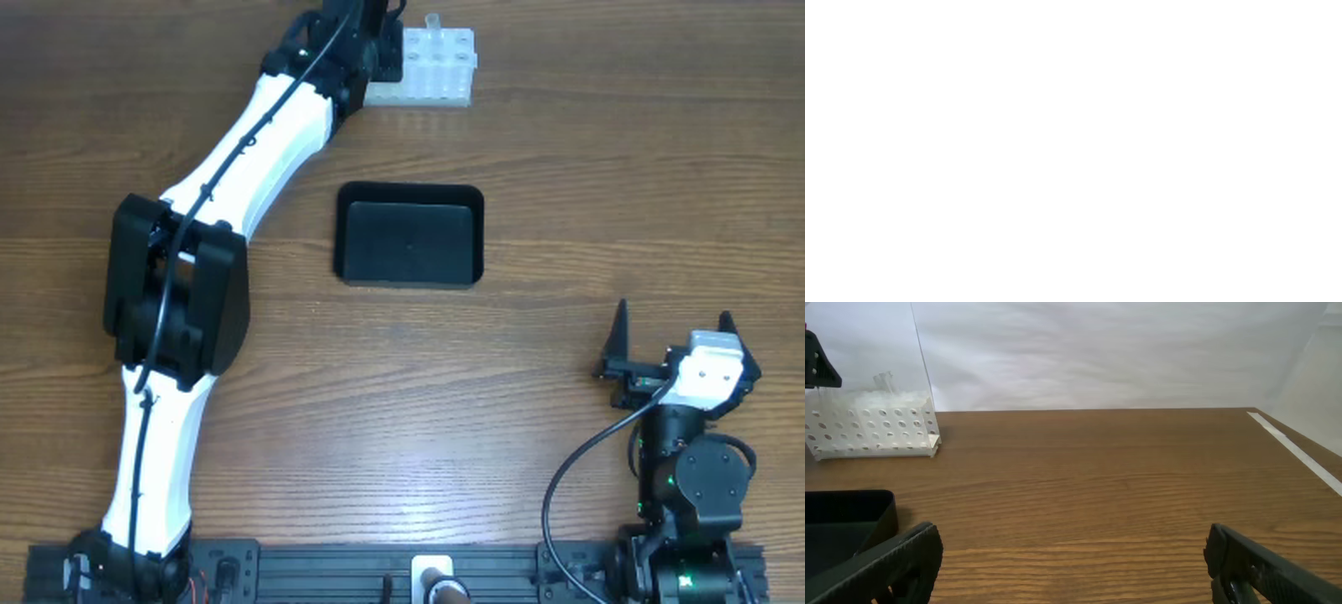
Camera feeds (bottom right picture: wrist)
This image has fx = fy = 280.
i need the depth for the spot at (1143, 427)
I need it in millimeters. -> 572
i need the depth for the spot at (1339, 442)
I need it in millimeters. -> 705
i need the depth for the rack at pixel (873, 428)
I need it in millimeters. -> 419
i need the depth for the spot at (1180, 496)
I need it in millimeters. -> 386
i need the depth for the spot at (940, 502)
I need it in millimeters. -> 358
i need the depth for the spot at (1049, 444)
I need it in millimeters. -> 494
